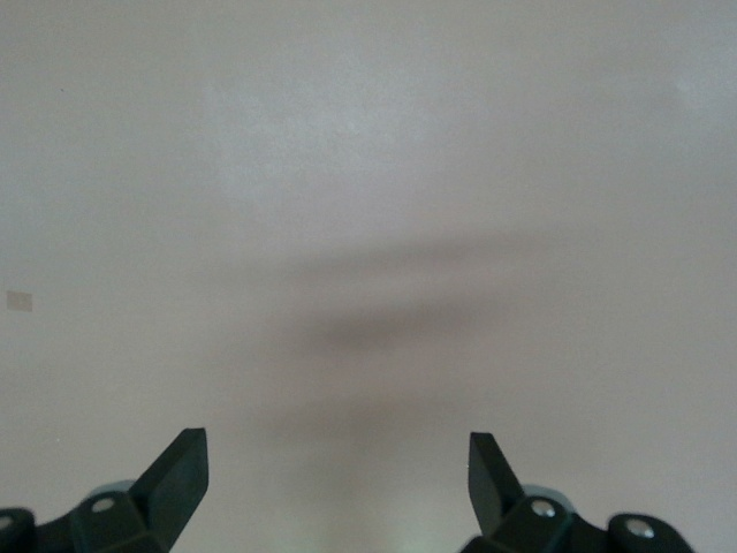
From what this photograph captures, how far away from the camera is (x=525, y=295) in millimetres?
572

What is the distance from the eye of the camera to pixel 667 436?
61.9cm

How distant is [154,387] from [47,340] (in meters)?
0.145

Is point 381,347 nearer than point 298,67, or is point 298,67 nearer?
point 298,67

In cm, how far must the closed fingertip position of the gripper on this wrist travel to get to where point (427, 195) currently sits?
41.8

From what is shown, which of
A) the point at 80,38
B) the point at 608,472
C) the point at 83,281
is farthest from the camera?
the point at 608,472

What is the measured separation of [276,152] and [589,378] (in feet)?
1.641

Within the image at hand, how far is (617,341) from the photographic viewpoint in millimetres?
589

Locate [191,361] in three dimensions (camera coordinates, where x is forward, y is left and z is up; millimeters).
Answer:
(576, 233, -107)

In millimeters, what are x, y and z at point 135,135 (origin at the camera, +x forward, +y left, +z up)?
(516, 275, 167)

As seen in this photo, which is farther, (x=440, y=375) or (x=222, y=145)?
(x=440, y=375)

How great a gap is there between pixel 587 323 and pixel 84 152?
2.156ft

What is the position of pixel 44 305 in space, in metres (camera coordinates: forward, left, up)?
(0.554, 0.411, -0.035)

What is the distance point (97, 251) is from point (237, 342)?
0.666 ft

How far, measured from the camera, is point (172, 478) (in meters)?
0.123

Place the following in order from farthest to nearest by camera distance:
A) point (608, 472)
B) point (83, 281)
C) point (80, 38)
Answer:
point (608, 472), point (83, 281), point (80, 38)

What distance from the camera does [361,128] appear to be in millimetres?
522

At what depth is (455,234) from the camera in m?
0.553

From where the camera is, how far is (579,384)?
600mm

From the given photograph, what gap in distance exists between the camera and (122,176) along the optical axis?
0.525 meters

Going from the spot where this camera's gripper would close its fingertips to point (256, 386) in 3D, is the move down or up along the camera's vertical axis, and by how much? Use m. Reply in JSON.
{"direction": "down", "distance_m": 0.083}

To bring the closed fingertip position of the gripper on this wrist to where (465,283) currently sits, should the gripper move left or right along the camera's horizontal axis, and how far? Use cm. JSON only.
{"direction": "right", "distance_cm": 13.1}

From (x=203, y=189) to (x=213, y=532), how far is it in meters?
0.481

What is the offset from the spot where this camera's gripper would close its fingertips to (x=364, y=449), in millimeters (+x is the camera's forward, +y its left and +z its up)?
(447, -1, -176)

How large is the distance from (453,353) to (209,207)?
14.07 inches

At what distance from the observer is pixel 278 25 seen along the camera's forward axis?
19.51 inches
